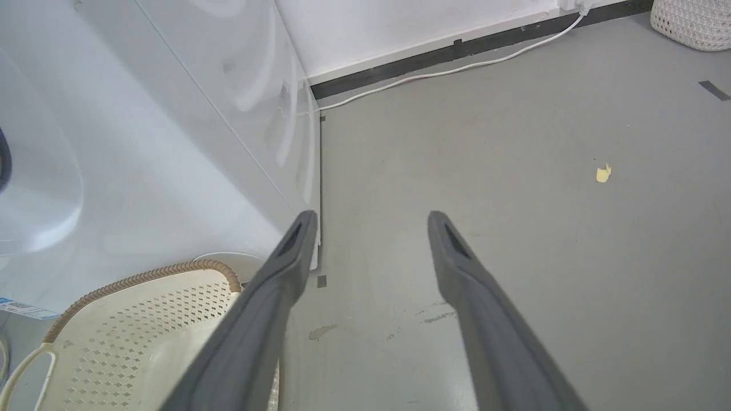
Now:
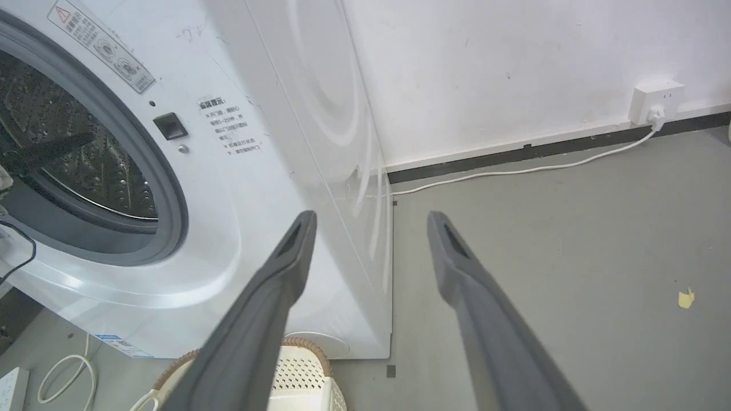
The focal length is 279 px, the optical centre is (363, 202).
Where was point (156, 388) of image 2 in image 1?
[49, 341]
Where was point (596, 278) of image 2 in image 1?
[521, 166]
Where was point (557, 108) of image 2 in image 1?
out of view
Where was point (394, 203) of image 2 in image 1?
[321, 119]
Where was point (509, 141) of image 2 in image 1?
[439, 37]
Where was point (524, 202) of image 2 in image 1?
[454, 102]
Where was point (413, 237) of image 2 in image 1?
[342, 151]
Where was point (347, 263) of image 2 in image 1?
[227, 155]
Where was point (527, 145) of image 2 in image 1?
[458, 40]
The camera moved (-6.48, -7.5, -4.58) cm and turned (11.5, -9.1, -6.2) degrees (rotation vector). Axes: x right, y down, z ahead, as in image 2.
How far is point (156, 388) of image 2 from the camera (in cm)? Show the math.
Same point in image 1: (49, 341)
Lens distortion: too large to triangulate
Depth ≈ 41.4 cm
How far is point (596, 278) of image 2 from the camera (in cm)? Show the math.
Same point in image 1: (521, 166)
Lens distortion: too large to triangulate
Depth ≈ 50.4 cm
